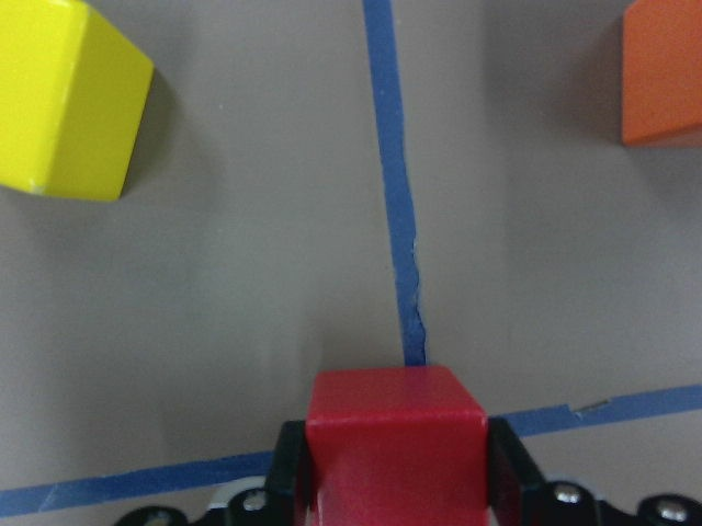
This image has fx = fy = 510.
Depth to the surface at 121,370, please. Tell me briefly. Somewhere near 18.2 cm.
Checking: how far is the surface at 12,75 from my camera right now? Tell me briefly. Somewhere near 12.5 cm.
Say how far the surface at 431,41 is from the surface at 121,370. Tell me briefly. Best guess: 16.0 cm.
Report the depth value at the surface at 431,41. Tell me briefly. The surface at 431,41 sits about 17.8 cm away.
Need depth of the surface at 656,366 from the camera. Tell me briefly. About 19.1 cm from the camera.
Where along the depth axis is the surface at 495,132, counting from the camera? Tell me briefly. Around 18.2 cm.
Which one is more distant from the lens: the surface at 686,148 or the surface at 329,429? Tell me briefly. That's the surface at 686,148.
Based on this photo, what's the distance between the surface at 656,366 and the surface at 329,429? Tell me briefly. Just about 13.2 cm.
